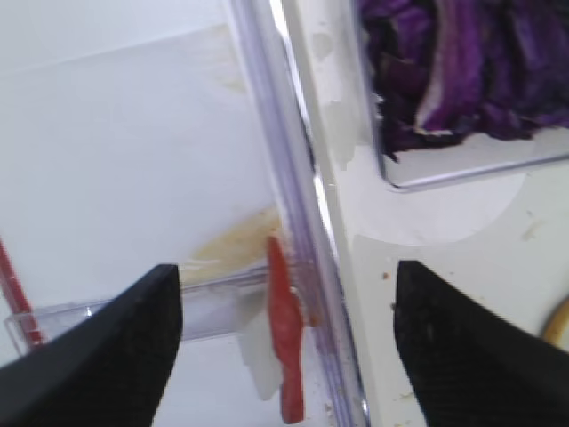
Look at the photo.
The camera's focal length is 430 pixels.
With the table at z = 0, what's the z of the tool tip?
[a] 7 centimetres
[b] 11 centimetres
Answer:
[b] 11 centimetres
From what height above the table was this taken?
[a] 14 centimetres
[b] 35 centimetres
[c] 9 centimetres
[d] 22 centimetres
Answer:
[d] 22 centimetres
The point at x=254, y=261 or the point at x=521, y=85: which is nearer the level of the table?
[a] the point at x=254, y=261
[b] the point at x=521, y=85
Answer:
[a] the point at x=254, y=261
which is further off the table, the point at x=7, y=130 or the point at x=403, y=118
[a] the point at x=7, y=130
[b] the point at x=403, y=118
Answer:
[b] the point at x=403, y=118
